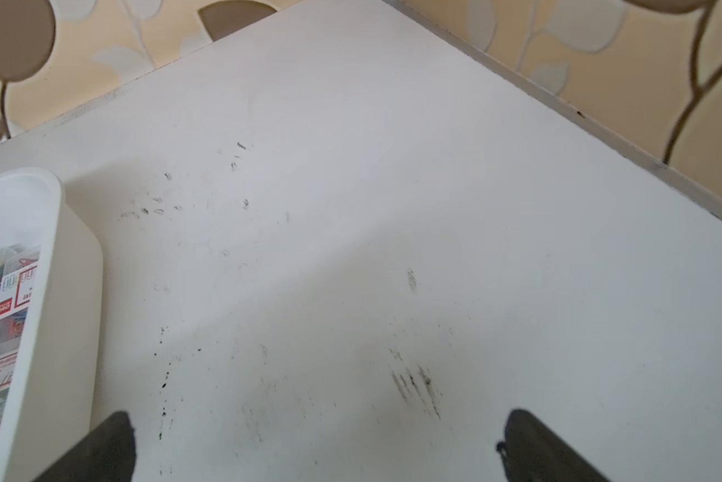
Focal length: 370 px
The left/right displacement of the white storage box near (9, 210) relative to the tool tip is 24 centimeters left.
Measured from the camera, the white storage box near (9, 210) is 29 centimeters away.
